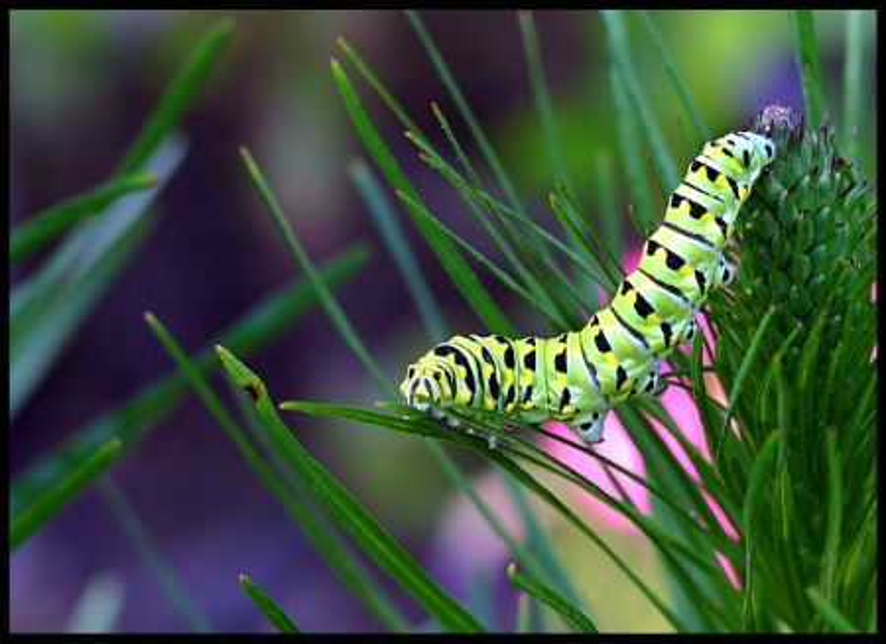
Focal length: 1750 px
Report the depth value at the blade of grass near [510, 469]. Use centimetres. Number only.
14.1
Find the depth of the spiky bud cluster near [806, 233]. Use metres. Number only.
0.141
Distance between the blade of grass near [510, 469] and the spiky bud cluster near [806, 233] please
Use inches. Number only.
1.2
